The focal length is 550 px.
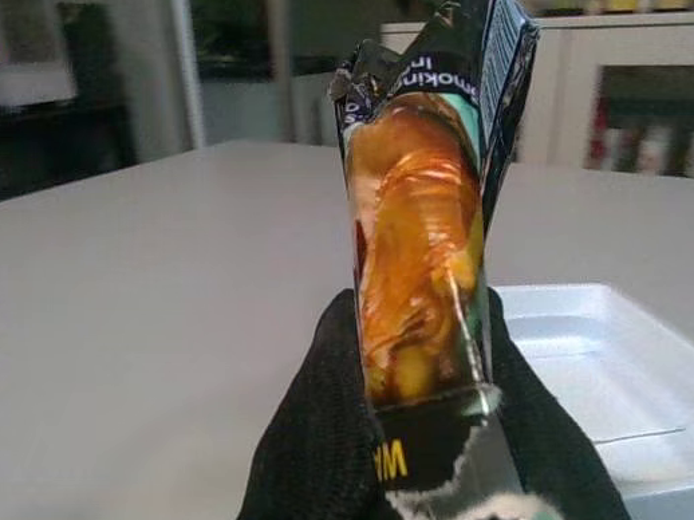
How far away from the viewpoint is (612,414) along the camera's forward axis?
0.267 meters

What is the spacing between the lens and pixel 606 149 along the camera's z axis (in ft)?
3.553

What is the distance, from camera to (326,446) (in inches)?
2.50

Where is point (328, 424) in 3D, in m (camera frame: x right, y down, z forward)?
(-0.002, 0.020, 0.065)

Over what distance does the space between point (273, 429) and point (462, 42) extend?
0.064 meters

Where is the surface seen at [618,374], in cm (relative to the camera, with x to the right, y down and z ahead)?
(14.4, 6.1, 28.2)

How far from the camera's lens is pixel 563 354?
0.298m

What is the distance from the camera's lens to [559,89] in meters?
1.012

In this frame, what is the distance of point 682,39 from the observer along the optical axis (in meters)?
0.898

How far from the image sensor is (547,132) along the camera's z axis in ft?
3.454

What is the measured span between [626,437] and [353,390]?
9.35 inches

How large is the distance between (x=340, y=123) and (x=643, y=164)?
3.756 ft

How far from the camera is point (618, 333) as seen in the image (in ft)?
0.954

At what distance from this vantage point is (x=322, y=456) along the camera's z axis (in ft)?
0.207

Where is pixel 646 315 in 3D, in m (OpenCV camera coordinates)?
(0.159, 0.030, 0.283)
